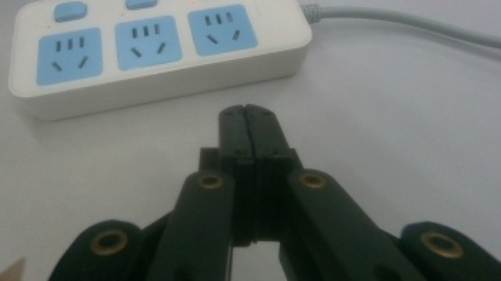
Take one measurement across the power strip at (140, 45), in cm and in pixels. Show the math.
Real size: about 16.4 cm
Edge pixels: (11, 66), (304, 19)
Size in the image = sqrt((304 - 11)^2 + (66 - 19)^2) = 297 px
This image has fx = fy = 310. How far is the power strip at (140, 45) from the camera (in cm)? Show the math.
Distance from the camera = focal length * real size / size in the image = 310 * 16.4 / 297 = 17.1 cm
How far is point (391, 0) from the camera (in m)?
0.232
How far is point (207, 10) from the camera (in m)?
0.184
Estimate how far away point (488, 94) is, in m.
0.191
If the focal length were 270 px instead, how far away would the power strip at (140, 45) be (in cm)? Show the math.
Distance from the camera = focal length * real size / size in the image = 270 * 16.4 / 297 = 14.9 cm
